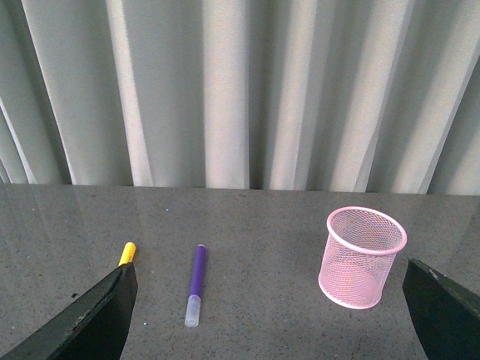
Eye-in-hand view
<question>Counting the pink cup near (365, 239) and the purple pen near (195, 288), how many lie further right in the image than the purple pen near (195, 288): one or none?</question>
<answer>one</answer>
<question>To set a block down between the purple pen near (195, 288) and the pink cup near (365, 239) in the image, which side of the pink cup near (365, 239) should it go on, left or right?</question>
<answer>left</answer>
